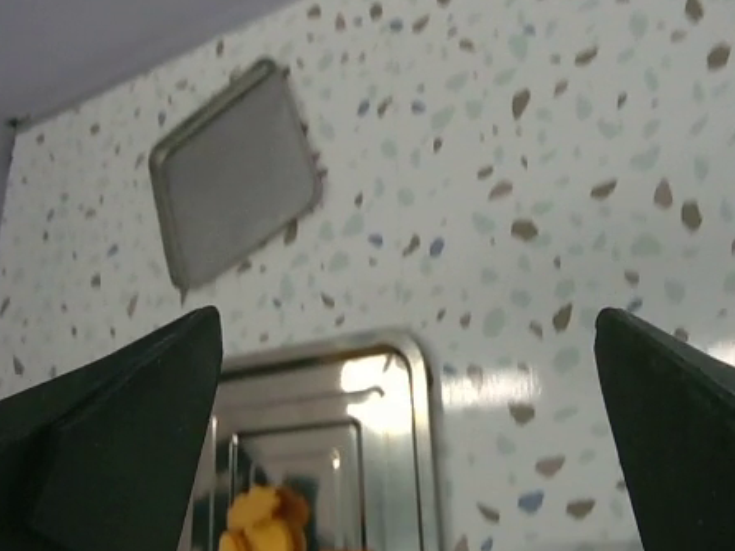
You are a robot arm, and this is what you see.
**Question:** Measure the sideways offset of the orange cookie located at (x=271, y=540) from the jaws.
(A) 4 inches right
(B) 4 inches left
**Answer:** (B)

**Question:** Tell me the distance between the camera and the orange cookie located at (x=271, y=540).
(A) 29 inches
(B) 19 inches
**Answer:** (B)

